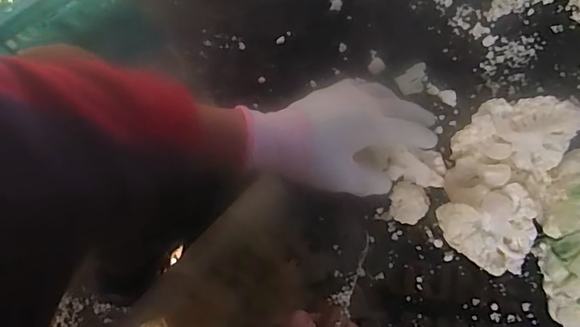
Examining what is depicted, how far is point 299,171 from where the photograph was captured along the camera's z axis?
390 mm

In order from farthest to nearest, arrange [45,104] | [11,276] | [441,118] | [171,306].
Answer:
[171,306], [441,118], [11,276], [45,104]

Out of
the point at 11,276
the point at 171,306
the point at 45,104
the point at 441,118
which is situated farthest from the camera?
the point at 171,306

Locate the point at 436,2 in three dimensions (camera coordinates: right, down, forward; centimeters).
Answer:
(15.5, -17.0, 49.9)

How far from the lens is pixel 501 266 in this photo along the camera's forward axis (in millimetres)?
400

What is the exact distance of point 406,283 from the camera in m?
0.45

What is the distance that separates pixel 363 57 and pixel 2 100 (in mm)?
325

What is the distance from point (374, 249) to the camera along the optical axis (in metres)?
0.46

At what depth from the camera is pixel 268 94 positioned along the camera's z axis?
48.0cm

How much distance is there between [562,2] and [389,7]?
18.3cm

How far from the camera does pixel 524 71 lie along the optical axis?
1.590 feet

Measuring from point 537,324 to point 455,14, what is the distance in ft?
1.02

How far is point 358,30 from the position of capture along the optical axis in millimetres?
491

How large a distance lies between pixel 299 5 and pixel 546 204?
0.992ft

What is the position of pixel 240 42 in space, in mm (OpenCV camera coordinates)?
(-51, -125, 487)

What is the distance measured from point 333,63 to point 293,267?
361mm

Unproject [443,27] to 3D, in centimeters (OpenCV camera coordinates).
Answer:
(15.9, -14.2, 49.1)

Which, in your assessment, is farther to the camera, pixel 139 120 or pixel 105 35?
pixel 105 35

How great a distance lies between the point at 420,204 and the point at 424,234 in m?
0.04

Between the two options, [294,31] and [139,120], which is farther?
[294,31]

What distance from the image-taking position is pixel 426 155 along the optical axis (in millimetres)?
446

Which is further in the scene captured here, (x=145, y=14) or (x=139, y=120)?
(x=145, y=14)

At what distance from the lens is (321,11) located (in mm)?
494
